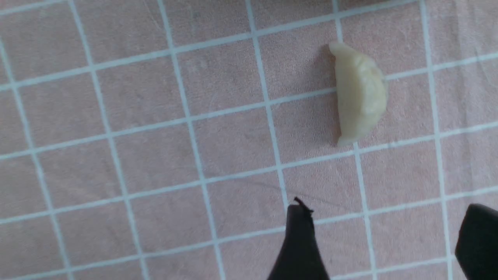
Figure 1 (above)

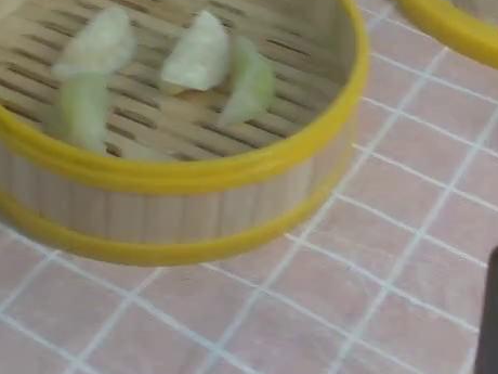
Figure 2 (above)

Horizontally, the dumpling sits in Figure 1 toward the right.
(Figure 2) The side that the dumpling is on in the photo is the left.
